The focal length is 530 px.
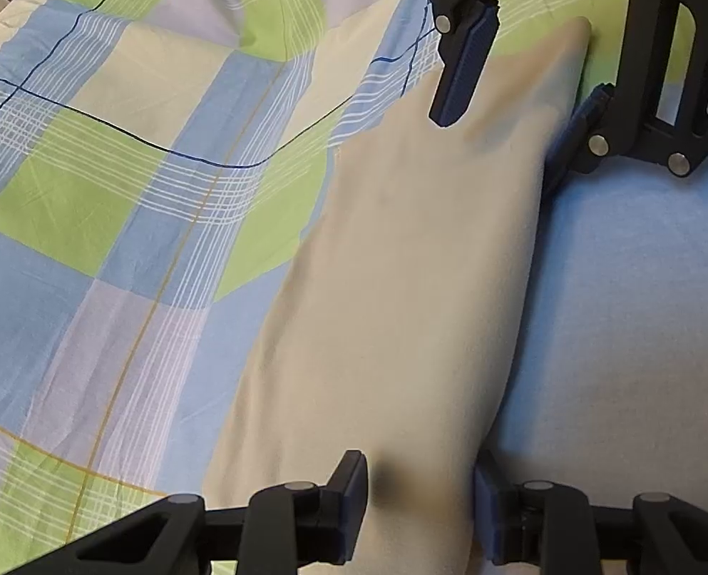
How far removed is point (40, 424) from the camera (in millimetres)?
405

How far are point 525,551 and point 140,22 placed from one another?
74.1 centimetres

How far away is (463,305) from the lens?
18.0 cm

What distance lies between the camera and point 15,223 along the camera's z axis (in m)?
0.47

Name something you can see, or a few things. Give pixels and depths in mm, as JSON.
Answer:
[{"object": "folded beige cloth", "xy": [408, 278], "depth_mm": 218}, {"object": "plaid sheet", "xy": [72, 222], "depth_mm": 503}, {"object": "light blue fabric", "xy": [678, 322], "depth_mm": 134}]

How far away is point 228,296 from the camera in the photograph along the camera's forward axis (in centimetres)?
44.5

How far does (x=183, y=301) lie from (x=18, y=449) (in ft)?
0.71

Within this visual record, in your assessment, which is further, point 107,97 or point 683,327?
point 107,97

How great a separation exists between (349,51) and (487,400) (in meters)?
0.48

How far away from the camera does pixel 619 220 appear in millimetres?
165

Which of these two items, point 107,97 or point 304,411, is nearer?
point 304,411

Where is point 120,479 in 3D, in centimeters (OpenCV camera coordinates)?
(-21.2, 16.3, 41.5)

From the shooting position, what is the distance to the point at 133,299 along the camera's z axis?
0.50 metres

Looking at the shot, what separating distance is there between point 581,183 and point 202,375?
32.5 cm

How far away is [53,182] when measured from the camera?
50.8cm

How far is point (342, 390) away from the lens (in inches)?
8.34

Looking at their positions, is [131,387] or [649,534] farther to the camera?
[131,387]

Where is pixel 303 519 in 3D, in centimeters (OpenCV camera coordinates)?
(-1.2, 4.8, 10.3)
